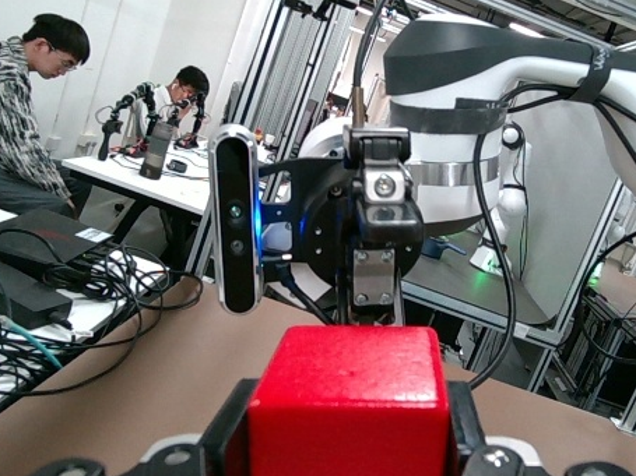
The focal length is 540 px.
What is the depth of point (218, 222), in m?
0.301
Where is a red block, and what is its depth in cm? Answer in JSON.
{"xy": [348, 411], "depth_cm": 13.1}
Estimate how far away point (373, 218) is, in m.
0.269
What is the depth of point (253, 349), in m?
1.070
